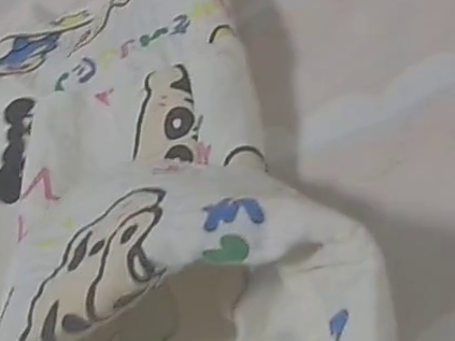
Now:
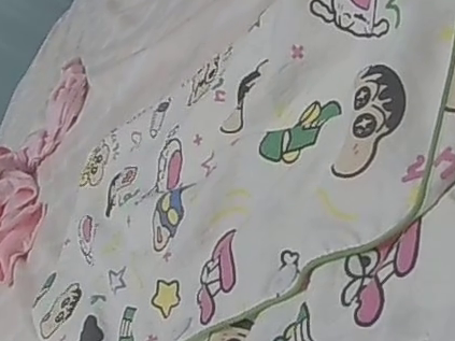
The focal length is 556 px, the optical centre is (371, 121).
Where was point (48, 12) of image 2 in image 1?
out of view
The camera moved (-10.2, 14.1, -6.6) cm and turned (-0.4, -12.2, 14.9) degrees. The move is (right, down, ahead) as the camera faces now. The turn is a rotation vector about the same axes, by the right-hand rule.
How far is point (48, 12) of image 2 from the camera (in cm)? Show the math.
Same point in image 1: out of view, so can't triangulate
Depth ≈ 170.5 cm
